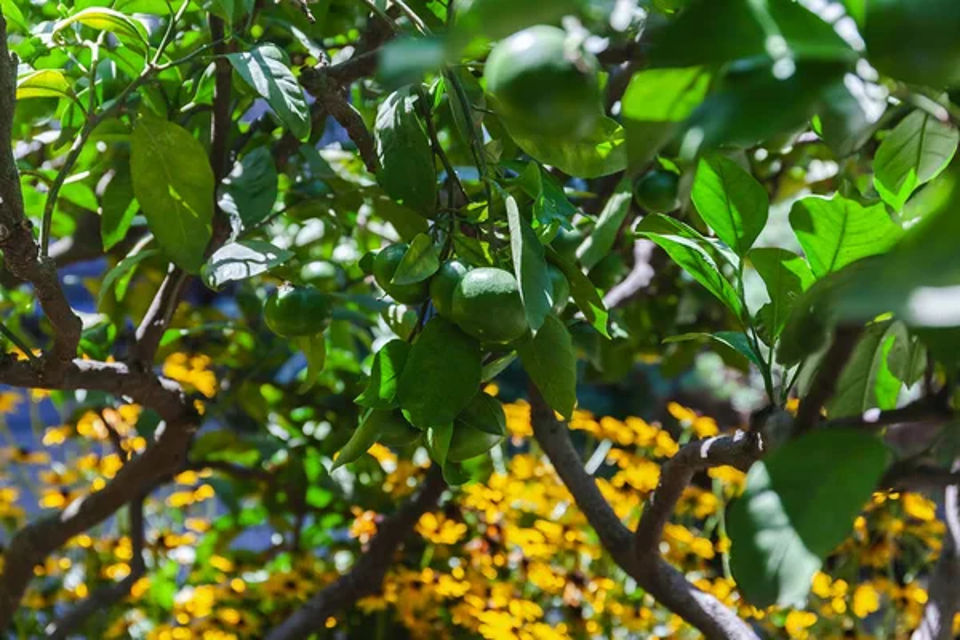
Not the length, the width: how wide is the green leaf at 800,512? Tell me briefly.
Answer: Somewhere near 1.8 in.
What's the minimum gripper opening that fits around the thick branch at 341,112? Answer in a sentence.
Answer: I'd put it at 0.6 in.
For a two-finger grasp, how wide is the green citrus fruit at 544,82? Tell me briefly.
Answer: Just about 2.1 in.
Okay, the thick branch at 341,112 versus the green citrus fruit at 544,82: which one's closer to the camera? Tell me briefly.
Answer: The green citrus fruit.
Camera distance of the green leaf at 800,512? Answer in a sentence.
Answer: The green leaf at 800,512 sits about 26.9 in away.
